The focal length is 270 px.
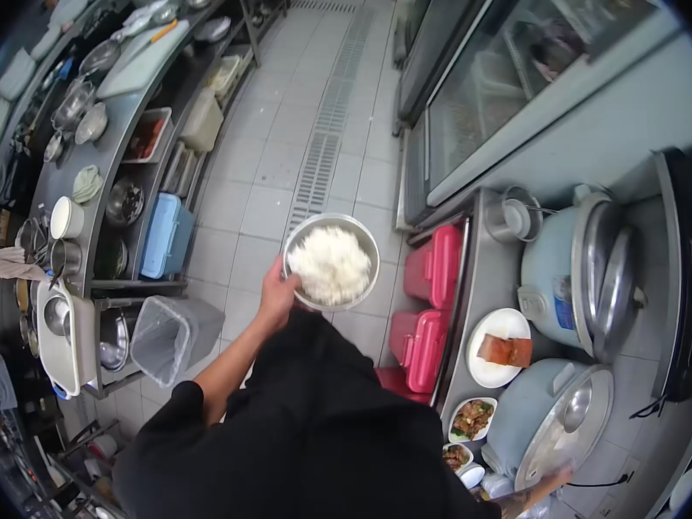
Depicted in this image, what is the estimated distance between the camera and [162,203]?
3.127 feet

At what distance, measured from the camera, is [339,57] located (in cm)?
159.0

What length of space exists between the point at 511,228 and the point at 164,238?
4.180 feet

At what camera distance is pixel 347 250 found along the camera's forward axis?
0.477m

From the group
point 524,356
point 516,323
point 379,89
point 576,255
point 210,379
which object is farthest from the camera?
point 379,89

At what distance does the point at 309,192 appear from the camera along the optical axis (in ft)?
4.858

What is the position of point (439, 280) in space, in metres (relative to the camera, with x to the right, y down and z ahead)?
(0.337, 0.076, 0.923)

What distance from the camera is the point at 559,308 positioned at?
0.499 metres

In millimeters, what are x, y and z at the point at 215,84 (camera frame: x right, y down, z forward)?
(-738, -993, 1141)

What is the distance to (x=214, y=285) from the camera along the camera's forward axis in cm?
140.5

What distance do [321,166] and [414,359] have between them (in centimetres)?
116.4

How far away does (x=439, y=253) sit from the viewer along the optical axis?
0.929 metres

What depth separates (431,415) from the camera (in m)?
0.246

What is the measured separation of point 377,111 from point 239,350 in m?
1.658

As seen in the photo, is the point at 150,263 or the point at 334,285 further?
the point at 150,263

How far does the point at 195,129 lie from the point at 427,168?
108.2 centimetres

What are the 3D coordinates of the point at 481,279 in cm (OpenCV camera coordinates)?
(37.9, 5.5, 67.9)

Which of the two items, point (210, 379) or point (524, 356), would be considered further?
point (524, 356)

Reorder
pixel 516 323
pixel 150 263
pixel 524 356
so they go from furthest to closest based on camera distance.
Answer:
1. pixel 150 263
2. pixel 516 323
3. pixel 524 356

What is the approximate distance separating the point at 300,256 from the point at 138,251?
88.2cm

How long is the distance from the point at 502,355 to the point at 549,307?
0.608ft

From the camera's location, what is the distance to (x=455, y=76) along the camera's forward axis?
0.778 meters

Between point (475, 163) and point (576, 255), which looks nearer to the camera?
point (576, 255)
